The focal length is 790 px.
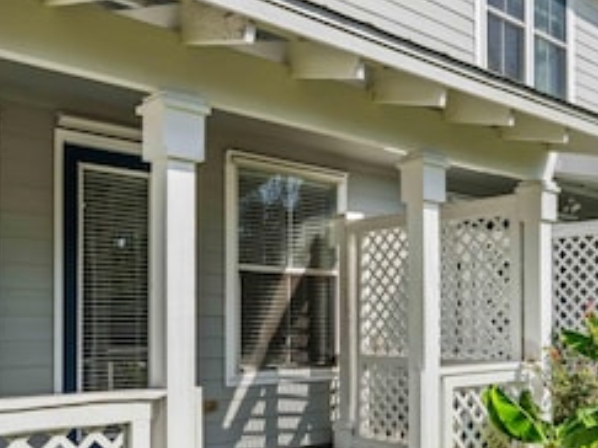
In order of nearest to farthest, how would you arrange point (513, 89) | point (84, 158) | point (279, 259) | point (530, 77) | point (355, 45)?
point (355, 45) → point (513, 89) → point (84, 158) → point (279, 259) → point (530, 77)

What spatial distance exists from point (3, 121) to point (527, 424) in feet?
15.3

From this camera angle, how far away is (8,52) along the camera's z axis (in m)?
4.01

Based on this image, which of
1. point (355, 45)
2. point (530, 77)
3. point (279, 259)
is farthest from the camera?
point (530, 77)

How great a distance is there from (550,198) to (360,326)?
8.49 ft

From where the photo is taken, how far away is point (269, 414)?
26.8 feet

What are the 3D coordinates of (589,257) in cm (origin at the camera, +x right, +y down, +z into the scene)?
(326, 37, 852)

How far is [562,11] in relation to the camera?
10.7 metres

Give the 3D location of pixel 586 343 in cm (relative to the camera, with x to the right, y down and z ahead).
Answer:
(264, 109, 690)

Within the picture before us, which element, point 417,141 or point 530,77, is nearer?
point 417,141

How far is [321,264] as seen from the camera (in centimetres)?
885

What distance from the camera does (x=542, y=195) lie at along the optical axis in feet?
22.3

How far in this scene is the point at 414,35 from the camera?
28.5ft

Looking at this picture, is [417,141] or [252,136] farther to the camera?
[252,136]

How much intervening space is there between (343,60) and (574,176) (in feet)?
13.6

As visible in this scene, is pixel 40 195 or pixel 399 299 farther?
pixel 399 299

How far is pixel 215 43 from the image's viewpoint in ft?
14.5

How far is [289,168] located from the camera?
28.1ft

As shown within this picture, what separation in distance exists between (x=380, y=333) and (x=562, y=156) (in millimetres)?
2611

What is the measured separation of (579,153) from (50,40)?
188 inches

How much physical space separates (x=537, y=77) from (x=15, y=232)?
674 centimetres

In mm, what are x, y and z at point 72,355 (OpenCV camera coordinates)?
(-1837, 1103, 6641)
